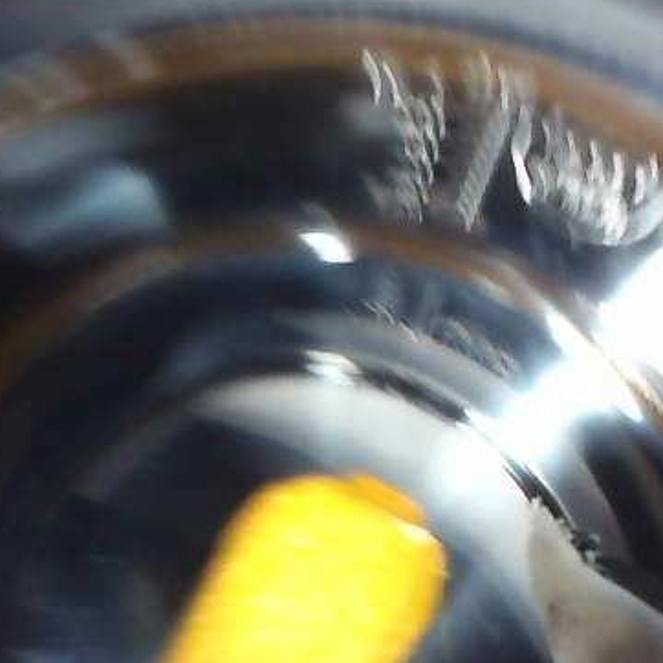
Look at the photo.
how far r the fingers from the corn at (293, 641)
Answer in centimetres.
Answer: The gap is 2.5cm.
